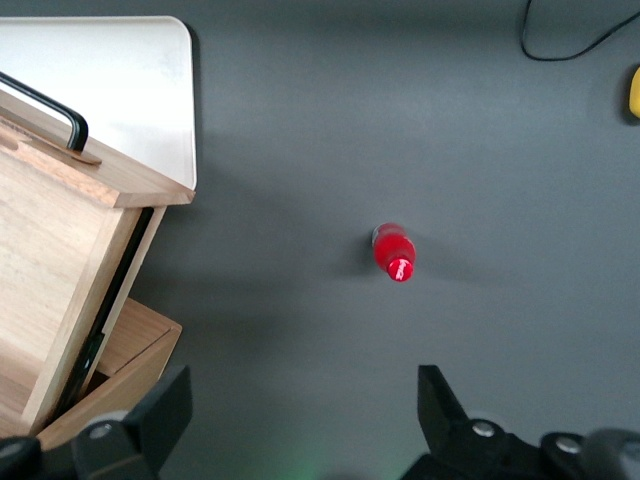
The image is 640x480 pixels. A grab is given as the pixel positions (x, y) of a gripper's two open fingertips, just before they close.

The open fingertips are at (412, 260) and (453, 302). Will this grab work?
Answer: No

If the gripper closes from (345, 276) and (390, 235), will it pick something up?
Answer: No

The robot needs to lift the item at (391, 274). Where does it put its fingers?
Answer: [[375, 267], [419, 248]]

